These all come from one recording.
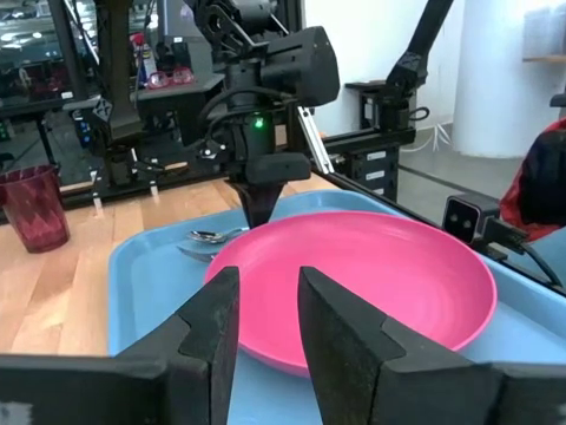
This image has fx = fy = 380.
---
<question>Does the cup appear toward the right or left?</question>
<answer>left</answer>
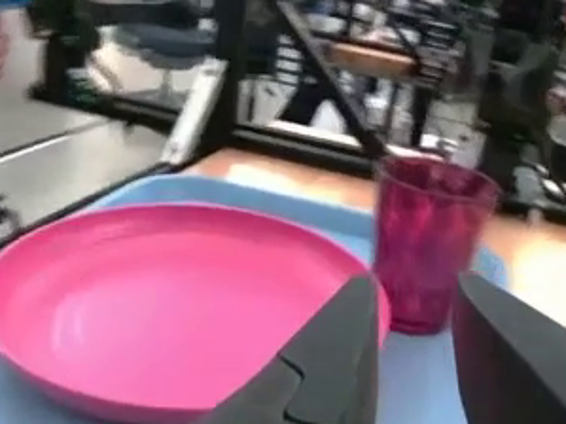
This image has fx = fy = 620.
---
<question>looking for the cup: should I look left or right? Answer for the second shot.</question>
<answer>right</answer>
